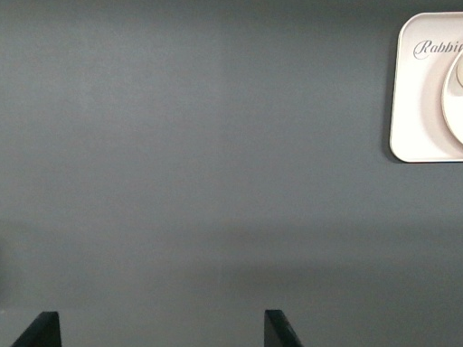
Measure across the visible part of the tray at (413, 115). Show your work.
Actual size ≈ 22.4 cm
Edges: (430, 13), (430, 162)
Size in pixels = 162 - 13 = 149 px
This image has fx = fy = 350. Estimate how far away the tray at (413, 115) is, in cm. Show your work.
Distance from the camera = focal length × actual size / size in pixels = 350 × 22.4 / 149 = 52.6 cm
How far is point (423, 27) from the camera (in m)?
0.525
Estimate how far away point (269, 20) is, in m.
0.525
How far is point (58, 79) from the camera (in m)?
0.540
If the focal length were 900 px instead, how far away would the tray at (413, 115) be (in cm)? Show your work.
Distance from the camera = focal length × actual size / size in pixels = 900 × 22.4 / 149 = 135.3 cm
